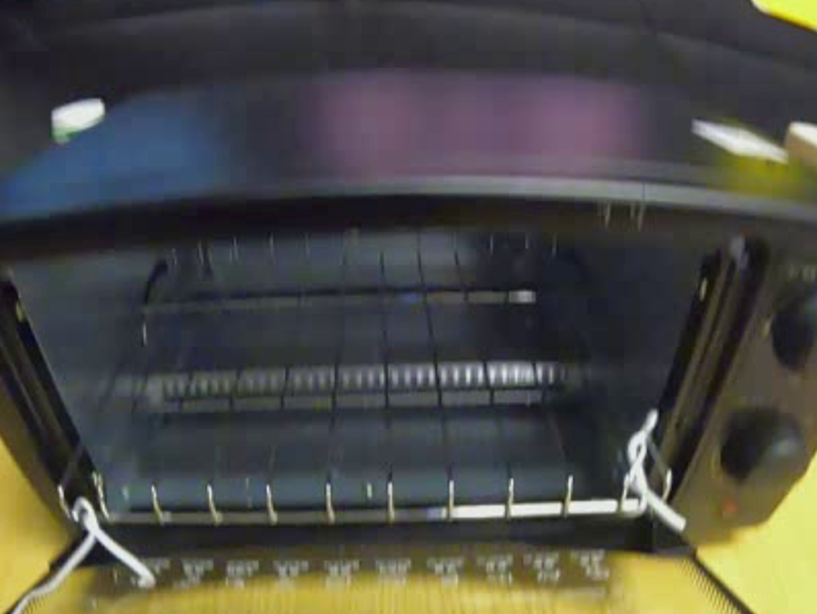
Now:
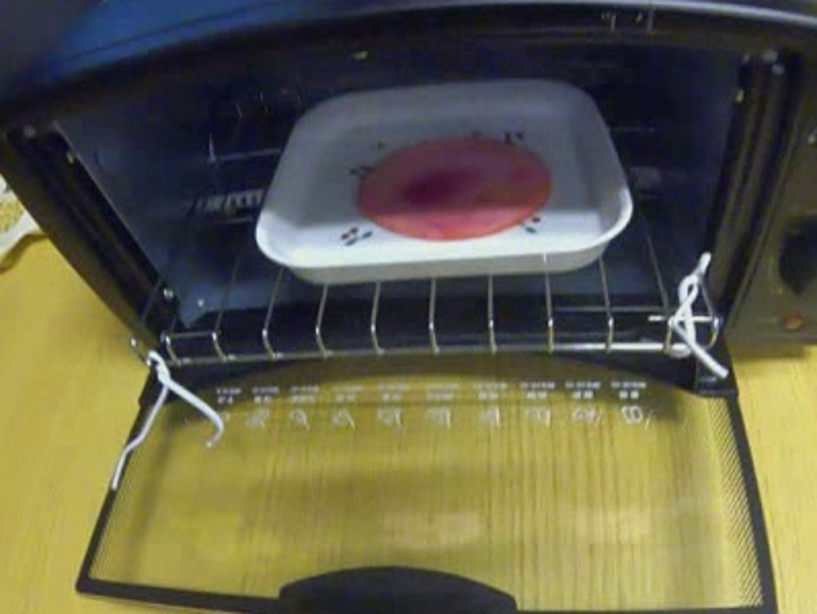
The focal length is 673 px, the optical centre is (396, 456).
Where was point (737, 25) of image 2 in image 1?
[711, 215]
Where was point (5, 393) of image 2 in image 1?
out of view
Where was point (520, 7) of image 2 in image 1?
[521, 195]
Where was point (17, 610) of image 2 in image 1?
out of view
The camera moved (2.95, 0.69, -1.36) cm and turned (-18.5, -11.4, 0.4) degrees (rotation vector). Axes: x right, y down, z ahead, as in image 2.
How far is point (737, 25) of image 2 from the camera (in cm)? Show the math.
In image 1: (711, 215)
Lens distortion: too large to triangulate
Estimated depth ≈ 13.0 cm
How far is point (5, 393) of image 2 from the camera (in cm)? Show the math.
In image 1: out of view, so can't triangulate
Estimated depth ≈ 36.2 cm
